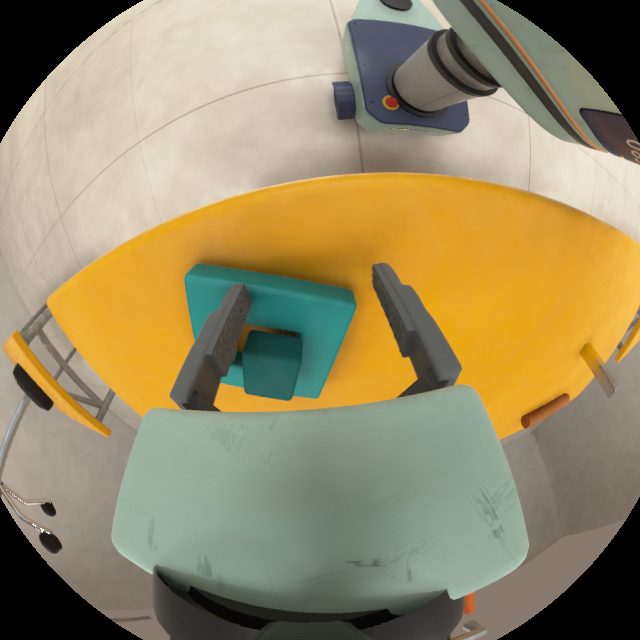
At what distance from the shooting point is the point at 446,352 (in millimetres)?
65

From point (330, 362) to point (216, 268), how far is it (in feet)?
0.370

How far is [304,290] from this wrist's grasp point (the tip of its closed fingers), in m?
0.009

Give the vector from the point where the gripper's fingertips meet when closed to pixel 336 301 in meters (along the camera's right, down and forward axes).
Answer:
(0.017, 0.011, 0.008)

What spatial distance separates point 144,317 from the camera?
0.173 metres

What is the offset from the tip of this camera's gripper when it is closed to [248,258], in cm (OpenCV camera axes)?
(-4.2, -1.9, 0.9)

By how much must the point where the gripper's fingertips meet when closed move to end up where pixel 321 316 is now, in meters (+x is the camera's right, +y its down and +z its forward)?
(0.008, 0.020, 0.014)

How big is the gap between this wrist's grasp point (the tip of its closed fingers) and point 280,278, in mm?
24

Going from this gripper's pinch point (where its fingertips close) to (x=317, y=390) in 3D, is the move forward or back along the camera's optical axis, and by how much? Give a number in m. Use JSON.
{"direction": "forward", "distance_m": 0.069}

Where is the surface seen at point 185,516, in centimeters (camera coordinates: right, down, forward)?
(-2.5, 3.7, 2.4)

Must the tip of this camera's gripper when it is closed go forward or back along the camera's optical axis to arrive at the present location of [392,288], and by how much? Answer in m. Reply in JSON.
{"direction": "back", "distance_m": 0.032}

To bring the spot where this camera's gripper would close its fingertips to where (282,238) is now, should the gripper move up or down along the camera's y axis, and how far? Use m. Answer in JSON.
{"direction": "up", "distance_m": 0.030}

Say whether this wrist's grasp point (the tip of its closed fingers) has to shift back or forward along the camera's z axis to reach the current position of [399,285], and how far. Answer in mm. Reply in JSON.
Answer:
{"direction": "back", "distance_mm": 32}

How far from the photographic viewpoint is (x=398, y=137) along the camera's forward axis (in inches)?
22.98

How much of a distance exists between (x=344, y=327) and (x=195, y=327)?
11.3cm

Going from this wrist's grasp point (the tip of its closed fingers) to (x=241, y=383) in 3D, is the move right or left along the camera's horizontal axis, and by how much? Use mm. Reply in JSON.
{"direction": "left", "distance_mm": 69}

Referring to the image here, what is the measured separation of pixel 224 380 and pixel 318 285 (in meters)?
0.131

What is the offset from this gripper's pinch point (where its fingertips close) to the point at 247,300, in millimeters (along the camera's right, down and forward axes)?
(-38, 11, -2)

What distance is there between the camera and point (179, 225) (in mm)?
123

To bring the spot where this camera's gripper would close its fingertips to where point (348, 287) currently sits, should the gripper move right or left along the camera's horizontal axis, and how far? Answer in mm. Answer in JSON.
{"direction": "right", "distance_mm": 27}
